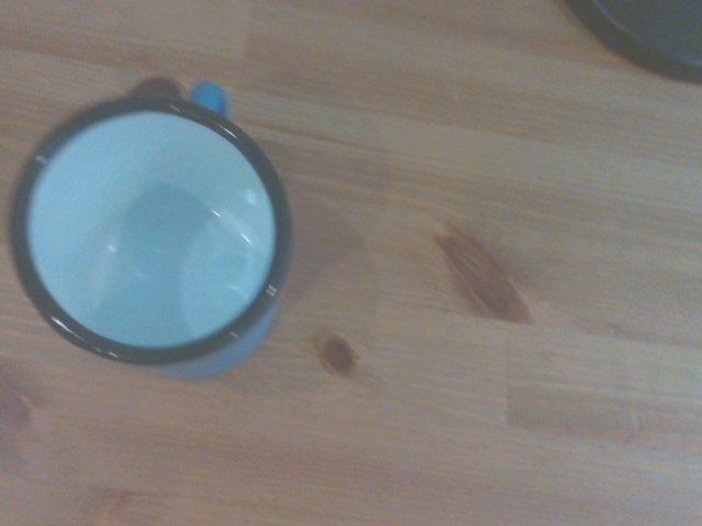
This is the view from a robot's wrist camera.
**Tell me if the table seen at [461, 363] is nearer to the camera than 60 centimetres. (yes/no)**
yes

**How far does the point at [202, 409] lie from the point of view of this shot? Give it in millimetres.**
Somewhere near 290 millimetres.

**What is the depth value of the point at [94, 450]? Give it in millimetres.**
The point at [94, 450] sits about 282 millimetres away.

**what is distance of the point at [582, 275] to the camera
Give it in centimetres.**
It's 32.3 centimetres away.

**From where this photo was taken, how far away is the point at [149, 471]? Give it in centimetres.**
Estimated at 28.1 centimetres.

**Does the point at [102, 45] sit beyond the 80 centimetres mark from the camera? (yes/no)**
no

